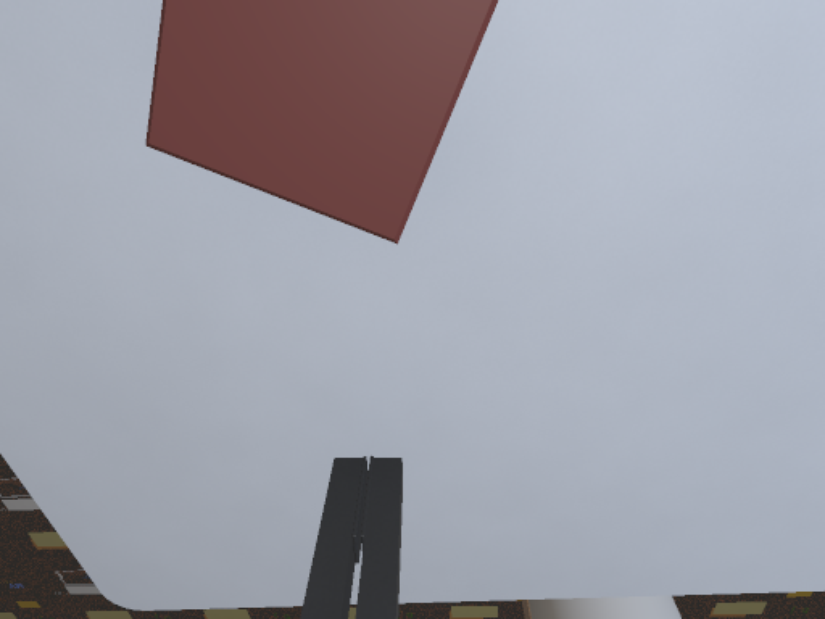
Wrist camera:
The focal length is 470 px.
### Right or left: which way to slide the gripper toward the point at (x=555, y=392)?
right

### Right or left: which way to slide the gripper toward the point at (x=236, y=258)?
left

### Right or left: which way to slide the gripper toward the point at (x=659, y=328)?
right

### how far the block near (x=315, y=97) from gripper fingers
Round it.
9 cm

